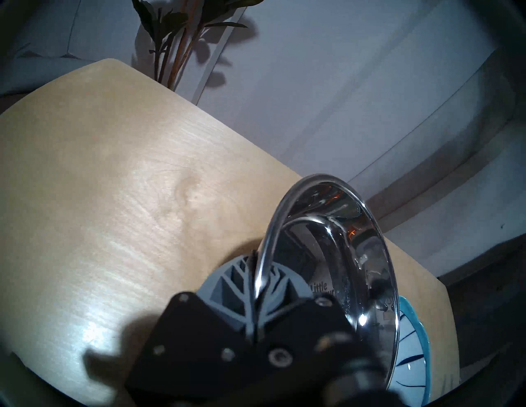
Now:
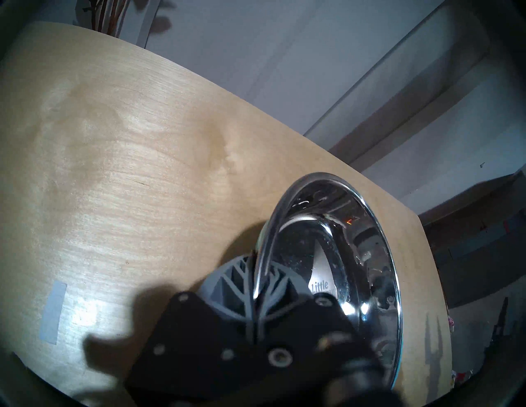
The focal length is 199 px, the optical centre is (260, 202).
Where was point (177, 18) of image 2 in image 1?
[232, 75]
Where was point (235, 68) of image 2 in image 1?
[279, 127]
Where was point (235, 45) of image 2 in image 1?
[281, 107]
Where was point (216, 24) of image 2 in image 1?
[266, 86]
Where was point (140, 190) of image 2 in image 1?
hidden
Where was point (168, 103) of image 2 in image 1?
[270, 196]
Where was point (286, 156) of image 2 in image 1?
hidden
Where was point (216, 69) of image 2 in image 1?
[261, 127]
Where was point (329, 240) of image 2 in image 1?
moved
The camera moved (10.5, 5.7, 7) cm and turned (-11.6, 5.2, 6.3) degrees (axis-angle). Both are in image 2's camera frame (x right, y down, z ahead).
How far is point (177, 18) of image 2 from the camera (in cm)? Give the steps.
In image 1: (232, 75)
Lens distortion: too large to triangulate
Depth by eye ≈ 102.3 cm
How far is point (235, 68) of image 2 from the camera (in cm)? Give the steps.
In image 1: (279, 127)
Lens distortion: too large to triangulate
Depth by eye ≈ 131.4 cm
